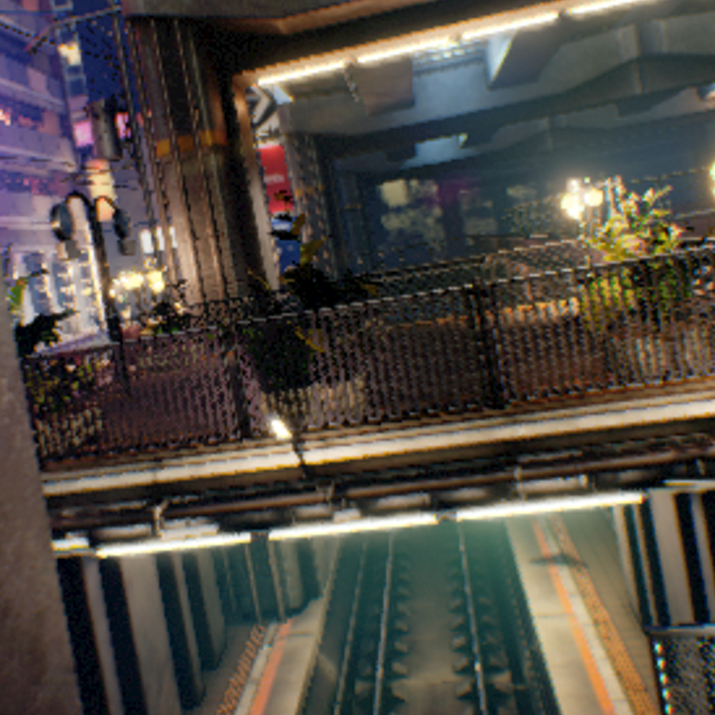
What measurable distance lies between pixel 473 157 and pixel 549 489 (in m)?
57.7

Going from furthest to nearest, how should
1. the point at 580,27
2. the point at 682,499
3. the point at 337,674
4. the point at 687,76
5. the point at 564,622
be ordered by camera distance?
the point at 687,76 → the point at 580,27 → the point at 337,674 → the point at 564,622 → the point at 682,499

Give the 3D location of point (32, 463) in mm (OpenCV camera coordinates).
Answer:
(-2897, 923, 7162)

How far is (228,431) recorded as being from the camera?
8667 mm

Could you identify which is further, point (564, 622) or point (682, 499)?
point (564, 622)

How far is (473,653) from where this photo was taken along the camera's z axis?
19279 millimetres

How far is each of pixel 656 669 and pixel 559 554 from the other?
14.8 meters

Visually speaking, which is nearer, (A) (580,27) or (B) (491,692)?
(B) (491,692)

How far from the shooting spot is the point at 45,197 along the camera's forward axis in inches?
1477

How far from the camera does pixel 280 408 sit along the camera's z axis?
28.2ft

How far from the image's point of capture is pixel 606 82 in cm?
3924

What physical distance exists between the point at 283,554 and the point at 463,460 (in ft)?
38.4

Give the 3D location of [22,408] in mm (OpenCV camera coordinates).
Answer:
(-2978, 440, 7087)

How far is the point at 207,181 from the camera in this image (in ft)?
59.4

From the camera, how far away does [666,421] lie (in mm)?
8643

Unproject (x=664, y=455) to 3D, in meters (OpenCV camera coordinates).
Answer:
(2.90, 0.90, 8.81)

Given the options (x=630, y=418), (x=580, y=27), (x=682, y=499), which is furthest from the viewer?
(x=580, y=27)

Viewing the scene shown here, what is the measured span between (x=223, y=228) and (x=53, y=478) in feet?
34.4

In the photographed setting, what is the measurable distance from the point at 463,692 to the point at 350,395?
36.9 ft

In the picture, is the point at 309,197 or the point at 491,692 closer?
the point at 491,692

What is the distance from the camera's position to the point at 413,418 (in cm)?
866

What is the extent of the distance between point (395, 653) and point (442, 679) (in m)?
1.62

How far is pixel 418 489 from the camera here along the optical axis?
29.6ft
